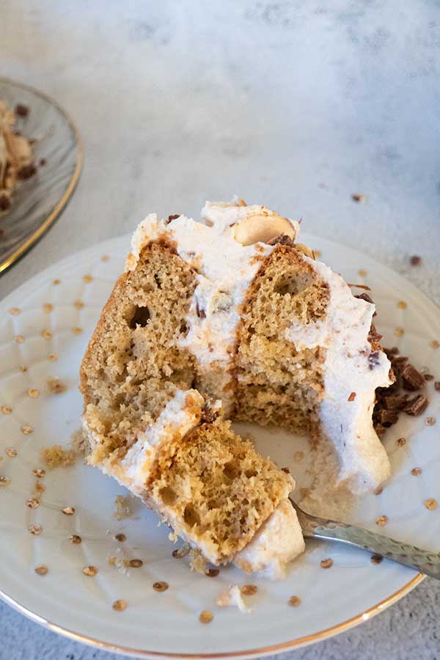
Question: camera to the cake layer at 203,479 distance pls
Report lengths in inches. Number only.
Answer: 11.5

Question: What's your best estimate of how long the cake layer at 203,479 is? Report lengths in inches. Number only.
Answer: 2.9

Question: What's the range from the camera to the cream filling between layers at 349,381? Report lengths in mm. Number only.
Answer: 303

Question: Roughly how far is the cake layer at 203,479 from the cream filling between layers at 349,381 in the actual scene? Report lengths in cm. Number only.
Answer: 5.4

